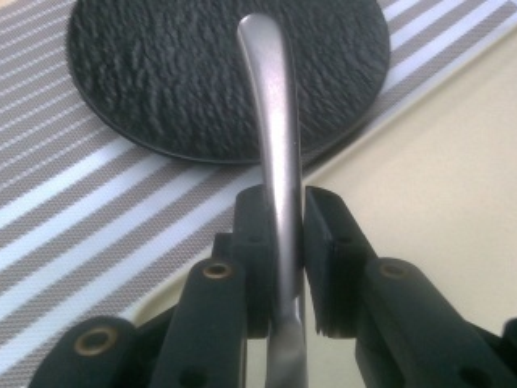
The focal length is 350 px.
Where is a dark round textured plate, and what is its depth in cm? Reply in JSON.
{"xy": [155, 63], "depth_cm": 22.5}
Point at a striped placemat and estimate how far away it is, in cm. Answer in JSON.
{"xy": [60, 217], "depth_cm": 19.2}
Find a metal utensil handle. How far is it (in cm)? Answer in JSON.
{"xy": [262, 42], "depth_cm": 10.2}
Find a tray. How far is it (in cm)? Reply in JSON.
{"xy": [462, 181], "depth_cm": 21.0}
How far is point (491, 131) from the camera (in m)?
0.227
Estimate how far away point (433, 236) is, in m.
0.195
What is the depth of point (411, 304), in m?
0.061
